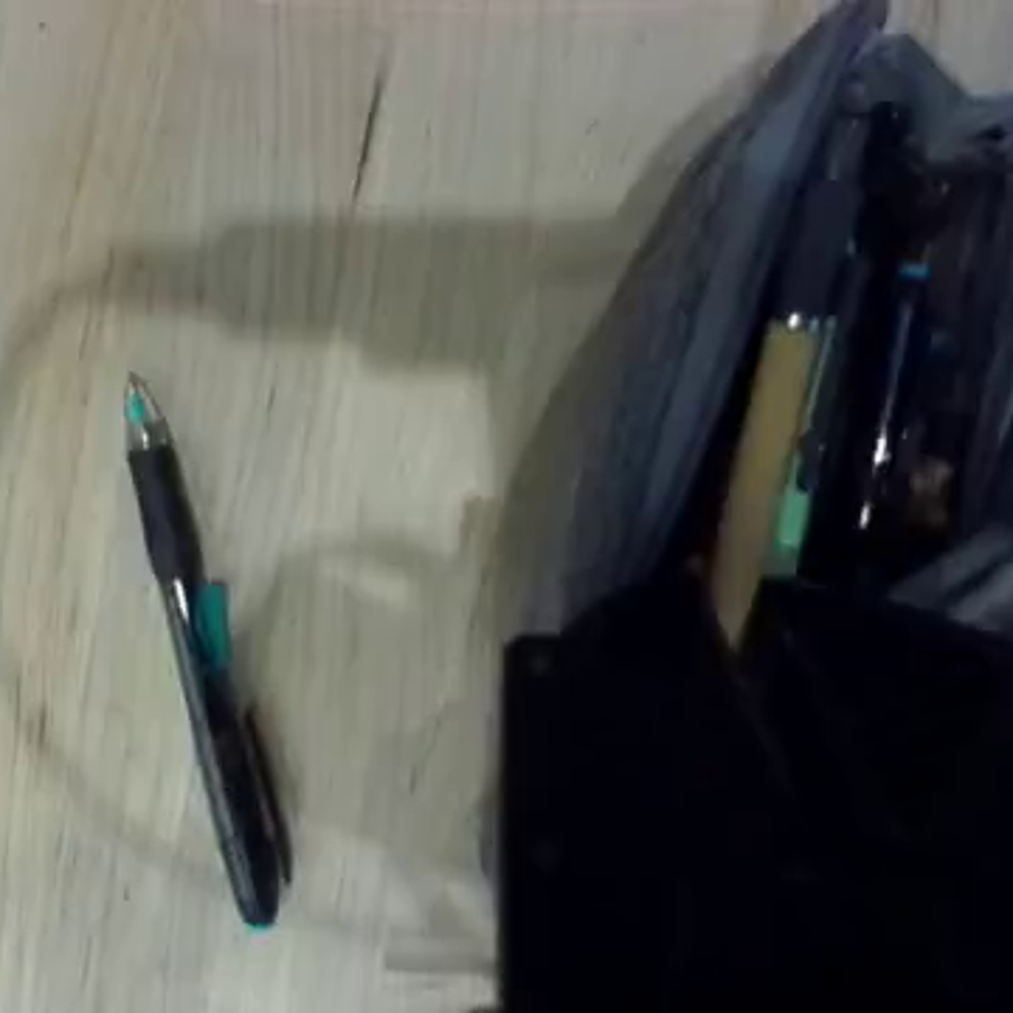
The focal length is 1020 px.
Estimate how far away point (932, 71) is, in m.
0.23
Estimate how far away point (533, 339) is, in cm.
26.3
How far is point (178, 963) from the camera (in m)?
0.28
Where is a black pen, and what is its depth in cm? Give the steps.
Pixel: (237, 786)
Edges: (135, 374), (272, 917)
Size in the image = sqrt((272 - 135)^2 + (917 - 374)^2) = 560 px
Physical size ≈ 14.5 cm
Depth = focal length * physical size / size in the image = 1020 * 14.5 / 560 = 26.4 cm
